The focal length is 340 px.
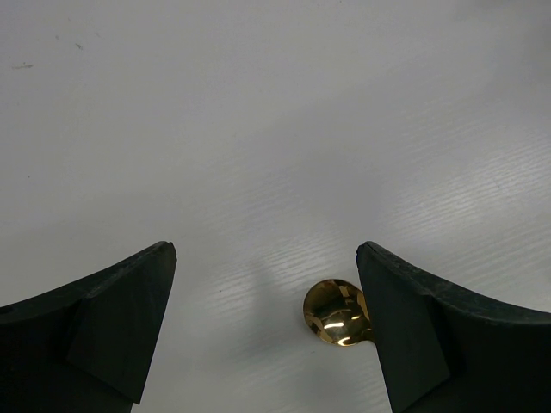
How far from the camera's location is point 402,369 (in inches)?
3.94

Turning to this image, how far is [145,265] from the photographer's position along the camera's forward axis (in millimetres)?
120

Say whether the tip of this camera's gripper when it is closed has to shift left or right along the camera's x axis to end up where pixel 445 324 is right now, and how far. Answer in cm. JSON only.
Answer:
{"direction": "right", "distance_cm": 4.3}

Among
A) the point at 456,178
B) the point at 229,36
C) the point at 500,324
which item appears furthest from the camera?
the point at 229,36

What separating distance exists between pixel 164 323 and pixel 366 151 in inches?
7.46

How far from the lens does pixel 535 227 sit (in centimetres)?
21.4

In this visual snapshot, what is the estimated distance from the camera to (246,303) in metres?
0.232

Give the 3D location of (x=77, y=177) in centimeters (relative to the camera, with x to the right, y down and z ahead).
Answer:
(-16.4, -2.8, 27.3)

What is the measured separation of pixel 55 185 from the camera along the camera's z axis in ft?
0.901

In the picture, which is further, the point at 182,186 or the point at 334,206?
the point at 182,186

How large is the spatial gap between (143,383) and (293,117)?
0.652 ft

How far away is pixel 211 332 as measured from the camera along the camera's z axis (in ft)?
0.759

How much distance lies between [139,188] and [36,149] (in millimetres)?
107

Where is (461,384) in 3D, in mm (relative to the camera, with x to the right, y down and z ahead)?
(38, 35, 68)

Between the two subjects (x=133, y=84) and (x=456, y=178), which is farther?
(x=133, y=84)

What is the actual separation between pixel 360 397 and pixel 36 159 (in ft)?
1.022

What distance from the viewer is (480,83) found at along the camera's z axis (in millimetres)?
238

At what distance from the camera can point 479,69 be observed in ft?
0.789

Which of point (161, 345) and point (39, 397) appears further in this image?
point (161, 345)

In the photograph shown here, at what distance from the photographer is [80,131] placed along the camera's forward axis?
28.1cm

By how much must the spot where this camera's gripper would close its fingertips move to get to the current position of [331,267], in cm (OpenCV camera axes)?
(4.2, 2.2, 7.9)

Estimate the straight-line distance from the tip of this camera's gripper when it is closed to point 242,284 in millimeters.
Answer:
94

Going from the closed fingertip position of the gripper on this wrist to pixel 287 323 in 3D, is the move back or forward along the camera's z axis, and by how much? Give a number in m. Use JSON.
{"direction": "forward", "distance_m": 0.076}

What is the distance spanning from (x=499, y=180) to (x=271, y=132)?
0.161 metres

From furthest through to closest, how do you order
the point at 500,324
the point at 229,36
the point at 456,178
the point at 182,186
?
the point at 229,36 > the point at 182,186 > the point at 456,178 > the point at 500,324

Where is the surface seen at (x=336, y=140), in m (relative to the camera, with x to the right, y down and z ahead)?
(0.042, -0.052, 0.246)

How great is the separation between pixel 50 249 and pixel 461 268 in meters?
0.302
